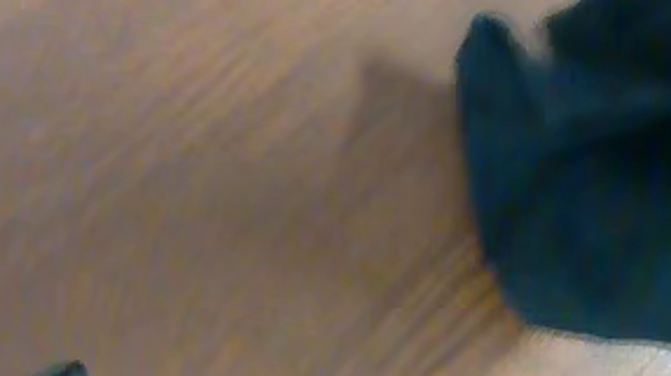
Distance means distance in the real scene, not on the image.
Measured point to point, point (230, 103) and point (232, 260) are 7.8 cm apart.
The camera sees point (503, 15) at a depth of 40.9 cm.
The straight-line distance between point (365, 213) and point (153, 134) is 10.9 cm.
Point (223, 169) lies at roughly 38.1 cm from the camera.
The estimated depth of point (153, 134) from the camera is 38.4 cm.
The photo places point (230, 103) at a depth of 38.9 cm.
